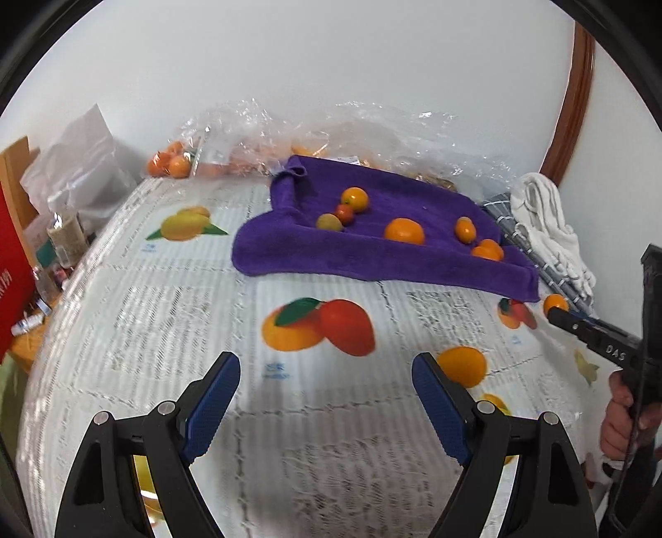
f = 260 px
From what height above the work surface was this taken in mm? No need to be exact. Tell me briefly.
The camera is at 148 mm.
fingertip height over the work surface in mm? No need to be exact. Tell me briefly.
The tips are 33 mm up.
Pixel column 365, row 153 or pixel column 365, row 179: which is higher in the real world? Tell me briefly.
It's pixel column 365, row 153.
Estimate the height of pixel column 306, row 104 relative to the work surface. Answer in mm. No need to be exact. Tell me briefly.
Its height is 109 mm.
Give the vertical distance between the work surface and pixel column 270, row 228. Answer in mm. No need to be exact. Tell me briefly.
It's 34 mm up.
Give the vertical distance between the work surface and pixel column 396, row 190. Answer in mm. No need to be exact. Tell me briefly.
It's 16 mm up.
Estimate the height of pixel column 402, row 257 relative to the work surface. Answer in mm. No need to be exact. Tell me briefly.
It's 26 mm up.
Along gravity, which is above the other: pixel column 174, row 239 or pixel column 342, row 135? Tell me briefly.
It's pixel column 342, row 135.
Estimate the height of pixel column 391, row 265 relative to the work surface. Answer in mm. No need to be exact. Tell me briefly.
Its height is 17 mm.
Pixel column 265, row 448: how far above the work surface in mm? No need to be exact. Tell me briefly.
Its height is 0 mm.
